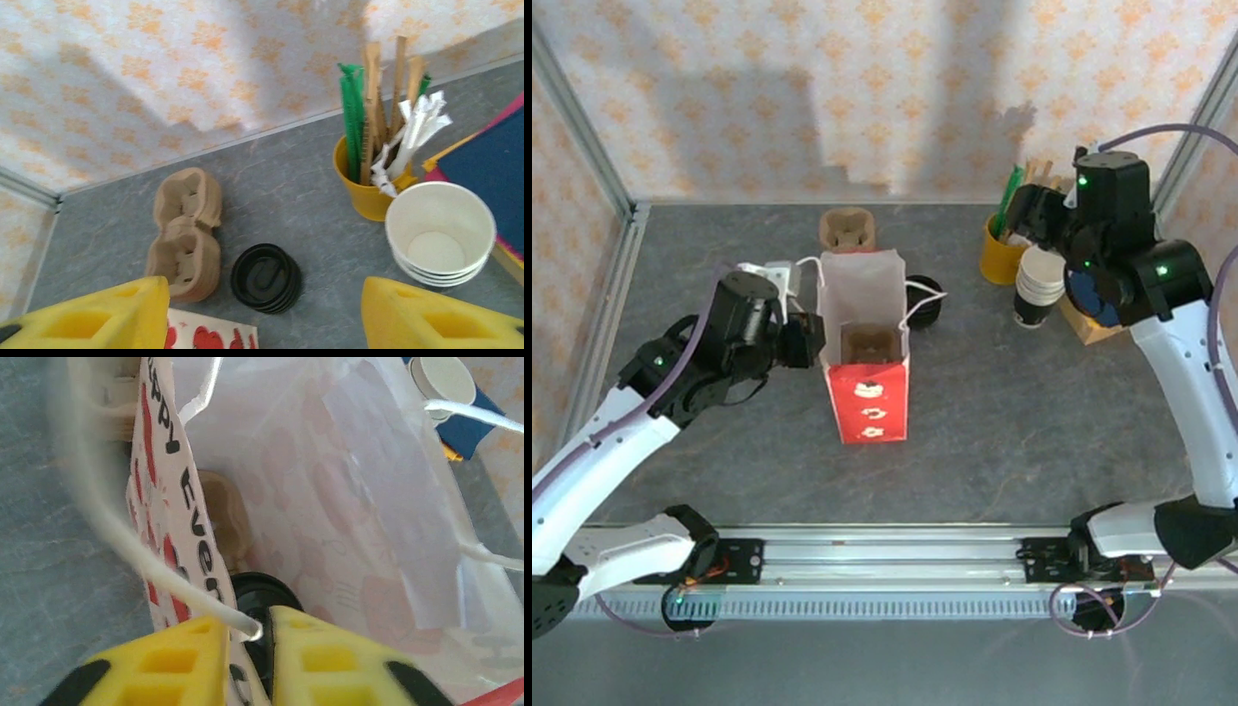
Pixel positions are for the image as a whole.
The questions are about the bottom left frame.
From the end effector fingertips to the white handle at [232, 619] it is 12 millimetres.
